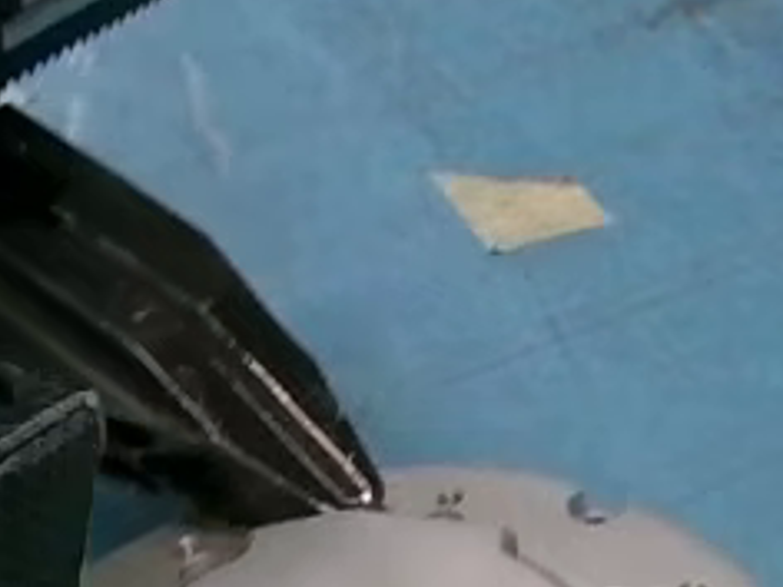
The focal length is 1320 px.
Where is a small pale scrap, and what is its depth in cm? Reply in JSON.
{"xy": [519, 213], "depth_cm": 24.9}
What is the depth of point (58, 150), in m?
0.168
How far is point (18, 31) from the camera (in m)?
0.168
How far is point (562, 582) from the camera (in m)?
0.138
